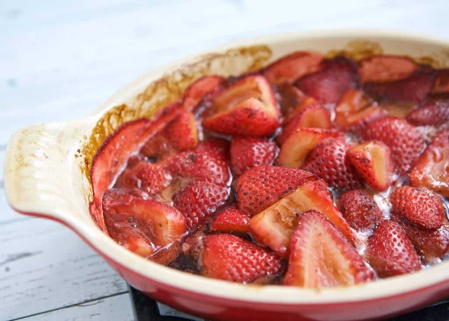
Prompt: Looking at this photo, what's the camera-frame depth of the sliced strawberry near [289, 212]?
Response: 26.7 cm

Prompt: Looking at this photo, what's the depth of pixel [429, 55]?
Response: 33.3 cm

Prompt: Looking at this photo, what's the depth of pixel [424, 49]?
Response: 33.2 cm

